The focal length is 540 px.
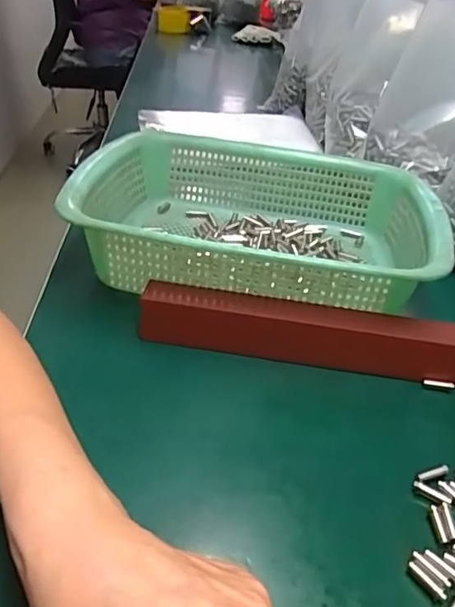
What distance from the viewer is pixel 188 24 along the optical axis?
140.6 centimetres

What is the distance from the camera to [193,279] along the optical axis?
0.397 metres

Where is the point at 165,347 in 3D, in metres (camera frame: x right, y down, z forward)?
(-0.044, 0.032, 0.397)

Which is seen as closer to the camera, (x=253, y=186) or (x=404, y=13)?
(x=253, y=186)

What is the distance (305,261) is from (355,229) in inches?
8.36

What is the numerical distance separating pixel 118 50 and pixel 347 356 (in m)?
2.201

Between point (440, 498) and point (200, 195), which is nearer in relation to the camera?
point (440, 498)

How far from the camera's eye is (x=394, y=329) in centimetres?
37.2

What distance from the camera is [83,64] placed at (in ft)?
7.599

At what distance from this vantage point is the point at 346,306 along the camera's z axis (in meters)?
0.391

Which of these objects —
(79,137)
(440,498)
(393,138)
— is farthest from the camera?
(79,137)

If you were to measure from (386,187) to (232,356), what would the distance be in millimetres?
249

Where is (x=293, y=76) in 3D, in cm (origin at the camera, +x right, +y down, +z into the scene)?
(11.1, -38.0, 87.3)

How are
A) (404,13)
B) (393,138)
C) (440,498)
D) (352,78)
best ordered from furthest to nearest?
1. (352,78)
2. (404,13)
3. (393,138)
4. (440,498)

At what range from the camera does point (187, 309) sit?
1.247 ft

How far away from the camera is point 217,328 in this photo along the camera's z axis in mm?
385

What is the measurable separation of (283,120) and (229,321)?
523 mm

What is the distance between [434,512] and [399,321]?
134 millimetres

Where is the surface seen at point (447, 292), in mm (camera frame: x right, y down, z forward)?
(220, -12, 524)

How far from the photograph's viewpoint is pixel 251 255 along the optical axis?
0.359m

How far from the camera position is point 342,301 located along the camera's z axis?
15.29 inches

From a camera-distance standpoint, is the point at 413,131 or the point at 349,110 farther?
the point at 349,110

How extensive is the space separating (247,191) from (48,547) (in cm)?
42.5
